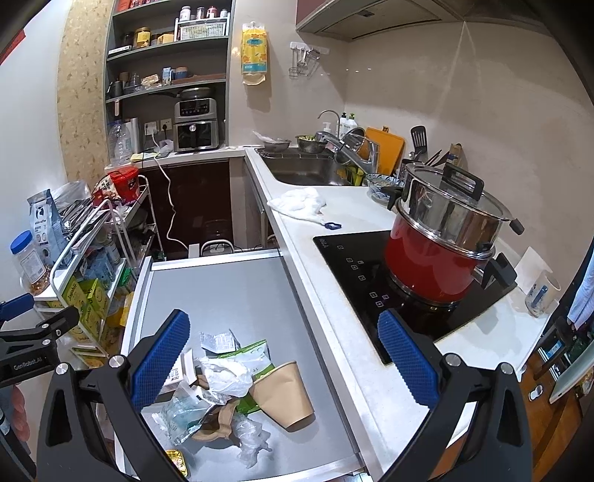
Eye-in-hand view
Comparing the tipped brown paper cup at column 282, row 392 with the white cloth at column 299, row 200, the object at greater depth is the white cloth.
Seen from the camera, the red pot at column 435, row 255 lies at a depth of 28.8 centimetres.
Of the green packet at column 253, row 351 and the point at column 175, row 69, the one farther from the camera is the point at column 175, row 69.
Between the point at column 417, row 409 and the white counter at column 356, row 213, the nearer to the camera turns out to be the point at column 417, row 409.
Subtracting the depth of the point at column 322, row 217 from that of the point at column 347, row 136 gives 49.1 centimetres.
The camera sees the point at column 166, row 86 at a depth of 91.8 centimetres.
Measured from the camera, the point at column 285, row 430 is 27.0 centimetres away.
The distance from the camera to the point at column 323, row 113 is 123.6 centimetres.
